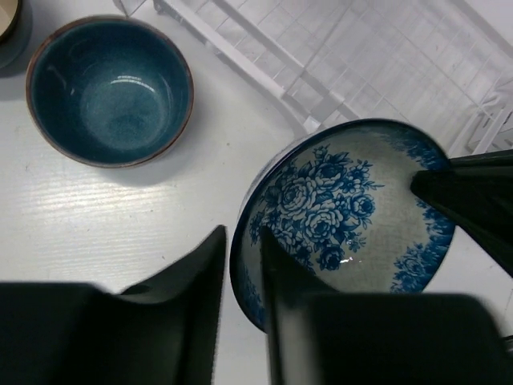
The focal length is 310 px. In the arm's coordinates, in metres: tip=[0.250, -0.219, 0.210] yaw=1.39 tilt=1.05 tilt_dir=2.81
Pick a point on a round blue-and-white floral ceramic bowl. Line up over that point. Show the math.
Round blue-and-white floral ceramic bowl: at (345, 201)
Where the gripper would land: (242, 231)
Error right in the picture ≈ 0.066 m
Error up in the picture ≈ 0.019 m
Picture right, in the arm's axes = (cos(yaw), sin(yaw)) = (cos(1.39), sin(1.39)) = (0.180, 0.984)
Picture up, in the arm's axes = (-sin(yaw), cos(yaw)) = (-0.984, 0.180)
Move = error right * picture right + error up * picture up = 0.066 * (0.180, 0.984) + 0.019 * (-0.984, 0.180) = (-0.007, 0.068) m
Goal = tip + move = (0.250, -0.219) + (-0.007, 0.068) = (0.243, -0.151) m
Distance to move = sqrt((-0.007)^2 + 0.068^2) = 0.068 m
Lined up to begin with (within 0.02 m)? 0.068 >= 0.02, so no
